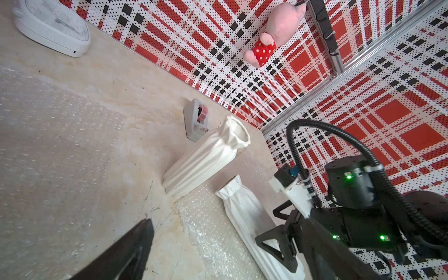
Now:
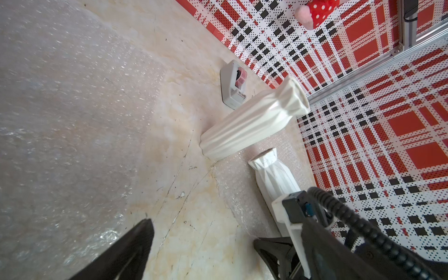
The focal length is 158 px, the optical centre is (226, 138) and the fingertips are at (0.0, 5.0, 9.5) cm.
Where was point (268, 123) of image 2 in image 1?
[216, 158]
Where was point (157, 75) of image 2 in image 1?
[115, 124]
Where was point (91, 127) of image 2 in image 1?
[39, 188]
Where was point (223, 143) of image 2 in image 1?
[182, 180]
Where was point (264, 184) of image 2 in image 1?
[231, 212]
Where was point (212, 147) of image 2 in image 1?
[174, 185]
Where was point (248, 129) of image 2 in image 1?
[201, 165]
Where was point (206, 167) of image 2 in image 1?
[169, 206]
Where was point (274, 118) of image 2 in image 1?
[220, 153]
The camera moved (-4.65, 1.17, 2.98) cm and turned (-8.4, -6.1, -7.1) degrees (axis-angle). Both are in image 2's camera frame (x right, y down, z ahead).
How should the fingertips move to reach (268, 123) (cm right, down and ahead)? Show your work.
Match in image 1: (216, 158)
Lens distortion: small
Without the rotation = (216, 158) rotated by (8.4, 6.1, 7.1) degrees = (232, 134)
Parallax in x = 232 - 268 = -36 px
Pixels from centre = 232 - 226 = 6 px
Depth = (focal length * move right - pixels from centre * move ahead) / parallax = (158 * (-4.65) - 6 * 2.98) / (-36) = (-734.7 - 17.88) / (-36) = -752.58 / (-36) = 20.9 cm
Right of the camera: about 5.6 cm
Down from the camera: about -1.8 cm
Offset = (right, down, depth) - fingertips = (5.6, -1.8, 20.9) - (0.0, 5.0, 9.5) = (5.6, -6.8, 11.4) cm
Between the fingers? no
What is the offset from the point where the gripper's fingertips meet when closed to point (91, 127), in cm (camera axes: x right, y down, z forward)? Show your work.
Match in image 1: (39, 188)
Lens distortion: small
Without the rotation = (39, 188) rotated by (8.4, 6.1, 7.1) degrees = (76, 140)
Parallax in x = 76 - 91 = -15 px
Pixels from centre = 76 - 226 = -150 px
Depth = (focal length * move right - pixels from centre * move ahead) / parallax = (158 * (-4.65) - (-150) * 2.98) / (-15) = (-734.7 - (-447)) / (-15) = -287.7 / (-15) = 19.2 cm
Right of the camera = (x - centre x) * depth / focal length = (91 - 226) * 19.2 / 158 = -16.4 cm
Down from the camera = (y - centre y) * depth / focal length = (127 - 138) * 19.2 / 158 = -1.3 cm
Offset = (right, down, depth) - fingertips = (-16.4, -1.3, 19.2) - (0.0, 5.0, 9.5) = (-16.4, -6.3, 9.7) cm
Between the fingers? no
